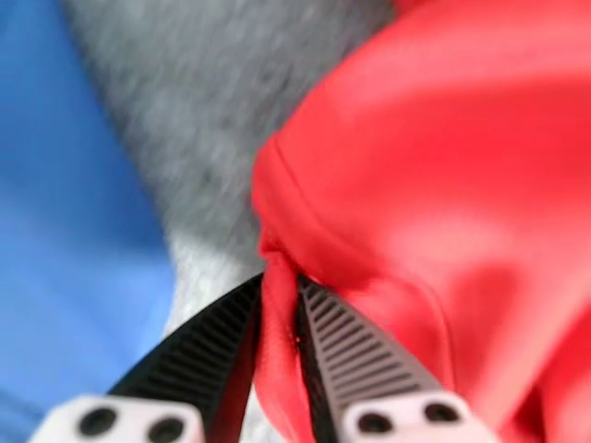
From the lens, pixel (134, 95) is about 11.0 cm away.
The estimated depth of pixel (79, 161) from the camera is 11.1 cm.
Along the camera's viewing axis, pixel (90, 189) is 11.4 cm out.
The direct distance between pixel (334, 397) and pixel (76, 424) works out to 4.5 cm.
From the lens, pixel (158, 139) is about 11.4 cm away.
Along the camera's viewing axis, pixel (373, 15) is 10.1 cm out.
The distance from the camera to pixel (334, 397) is 8.1 cm.
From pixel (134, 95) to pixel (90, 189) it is 2.8 cm.
